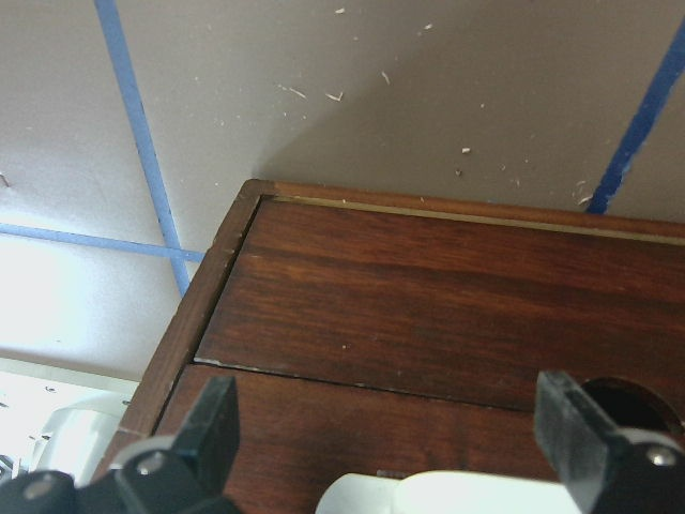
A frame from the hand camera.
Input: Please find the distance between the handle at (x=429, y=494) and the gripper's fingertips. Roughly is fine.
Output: 4cm.
